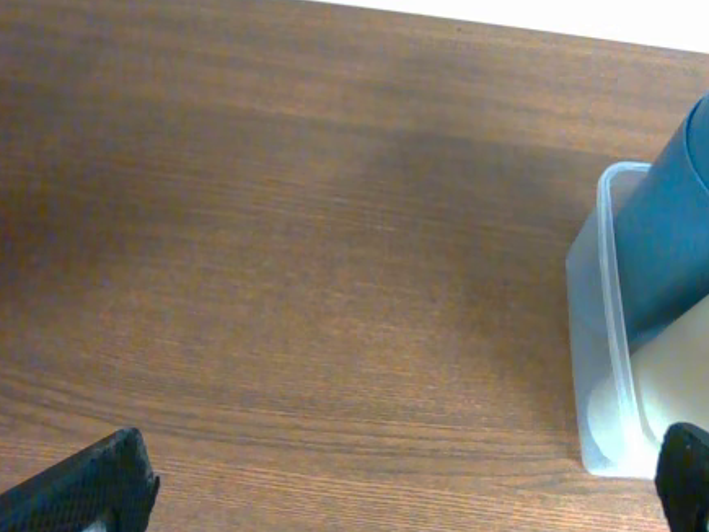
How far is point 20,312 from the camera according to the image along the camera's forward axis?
1.253ft

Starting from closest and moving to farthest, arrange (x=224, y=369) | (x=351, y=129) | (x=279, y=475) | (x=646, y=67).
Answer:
1. (x=279, y=475)
2. (x=224, y=369)
3. (x=351, y=129)
4. (x=646, y=67)

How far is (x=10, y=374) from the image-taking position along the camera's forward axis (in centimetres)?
36.3

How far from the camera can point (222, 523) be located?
12.58 inches

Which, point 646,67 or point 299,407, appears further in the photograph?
point 646,67

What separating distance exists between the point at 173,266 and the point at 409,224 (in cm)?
17.5

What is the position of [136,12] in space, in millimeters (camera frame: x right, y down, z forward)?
(-202, -236, 514)

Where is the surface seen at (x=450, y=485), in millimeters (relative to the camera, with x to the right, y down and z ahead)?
(60, 137, 324)

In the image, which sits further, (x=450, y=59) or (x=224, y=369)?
(x=450, y=59)

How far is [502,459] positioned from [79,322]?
0.297 metres

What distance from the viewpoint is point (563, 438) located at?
0.334m

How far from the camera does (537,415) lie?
341mm

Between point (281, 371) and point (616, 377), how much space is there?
0.686 ft

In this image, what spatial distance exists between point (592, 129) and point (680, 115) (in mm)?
90

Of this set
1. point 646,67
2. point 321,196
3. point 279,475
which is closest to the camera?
point 279,475

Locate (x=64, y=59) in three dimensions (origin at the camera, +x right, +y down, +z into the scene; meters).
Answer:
(-0.251, -0.180, 0.487)

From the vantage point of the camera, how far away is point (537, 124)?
44.9 cm

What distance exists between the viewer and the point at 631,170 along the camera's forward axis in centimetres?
29.9

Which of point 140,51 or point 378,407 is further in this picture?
point 140,51

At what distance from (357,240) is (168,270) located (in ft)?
0.449

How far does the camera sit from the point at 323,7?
0.516 meters

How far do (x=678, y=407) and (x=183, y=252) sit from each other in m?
0.331

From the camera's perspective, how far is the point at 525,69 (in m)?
0.478
